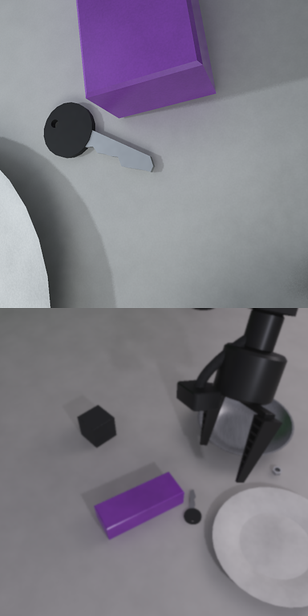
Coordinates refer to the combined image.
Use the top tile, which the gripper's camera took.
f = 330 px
Along the camera's viewing axis, the key at pixel <85, 136> is 146mm out.
The z-distance from the camera to the surface at <256, 151> is 124mm.
Looking through the camera, the surface at <129, 268> is about 133mm away.
The range from the camera to the surface at <16, 257> is 137mm.
The range from the camera to the surface at <213, 105> is 132mm.
Measured in 3D, the distance from the surface at <129, 268> to the key at pixel <85, 136> is 59mm.
